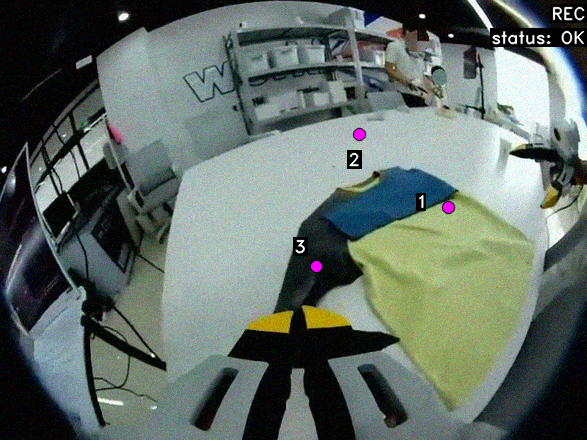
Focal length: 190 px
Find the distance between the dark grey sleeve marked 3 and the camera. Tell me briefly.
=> 273mm, roughly.
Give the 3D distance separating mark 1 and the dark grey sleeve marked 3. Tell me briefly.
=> roughly 296mm
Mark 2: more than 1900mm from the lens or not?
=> no
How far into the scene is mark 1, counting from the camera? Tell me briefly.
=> About 310mm from the camera.
